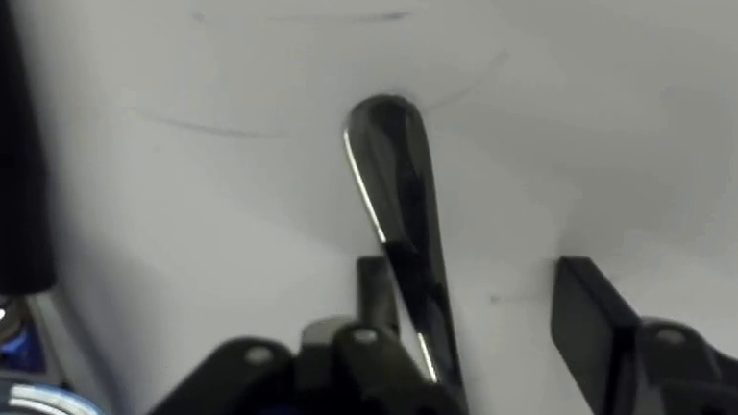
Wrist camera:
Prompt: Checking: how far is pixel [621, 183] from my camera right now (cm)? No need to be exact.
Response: Pixel [621, 183] has a depth from the camera of 17 centimeters.

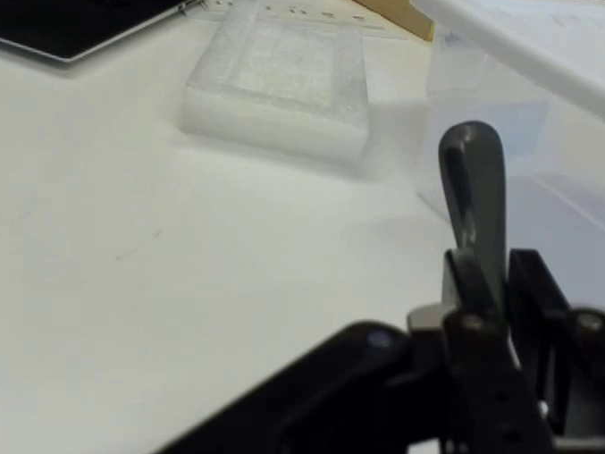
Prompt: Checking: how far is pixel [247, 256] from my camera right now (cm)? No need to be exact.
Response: Pixel [247, 256] has a depth from the camera of 32 centimeters.

